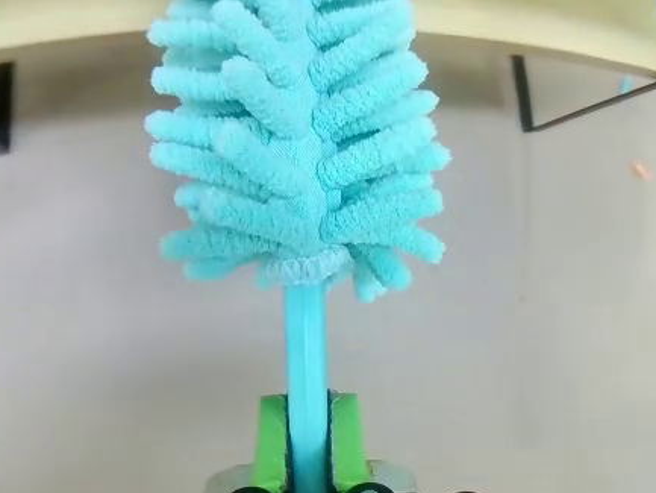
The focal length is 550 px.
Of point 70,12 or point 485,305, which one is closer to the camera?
point 70,12

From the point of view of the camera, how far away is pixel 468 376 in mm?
408

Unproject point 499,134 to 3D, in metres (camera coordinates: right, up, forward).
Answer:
(0.138, 0.091, 0.425)

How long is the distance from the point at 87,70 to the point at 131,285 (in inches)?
5.98

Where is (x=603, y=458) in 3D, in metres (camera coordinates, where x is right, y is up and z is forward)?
(0.261, -0.192, 0.445)

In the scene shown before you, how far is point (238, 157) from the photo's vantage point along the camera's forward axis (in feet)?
0.359

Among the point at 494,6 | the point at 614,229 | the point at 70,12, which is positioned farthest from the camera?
the point at 614,229

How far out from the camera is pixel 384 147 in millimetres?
117

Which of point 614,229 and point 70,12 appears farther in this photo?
point 614,229

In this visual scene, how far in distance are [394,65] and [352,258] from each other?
0.047 m

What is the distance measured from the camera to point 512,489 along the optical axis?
0.416 metres

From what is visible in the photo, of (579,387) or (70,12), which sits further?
(579,387)

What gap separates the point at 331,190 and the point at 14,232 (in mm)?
290

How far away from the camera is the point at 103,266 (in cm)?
34.0

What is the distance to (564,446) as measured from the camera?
43.2cm

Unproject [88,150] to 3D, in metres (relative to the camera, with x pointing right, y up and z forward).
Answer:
(-0.158, 0.066, 0.340)

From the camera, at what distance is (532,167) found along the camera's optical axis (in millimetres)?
432

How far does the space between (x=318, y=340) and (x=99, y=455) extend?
0.280 m

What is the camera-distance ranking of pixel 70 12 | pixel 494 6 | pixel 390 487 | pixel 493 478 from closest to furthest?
pixel 390 487 < pixel 70 12 < pixel 494 6 < pixel 493 478

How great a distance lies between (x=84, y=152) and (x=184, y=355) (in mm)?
152

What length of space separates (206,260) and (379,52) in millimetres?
62

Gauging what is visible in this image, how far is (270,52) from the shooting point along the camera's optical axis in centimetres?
11.1

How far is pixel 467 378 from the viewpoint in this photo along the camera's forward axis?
0.407 meters
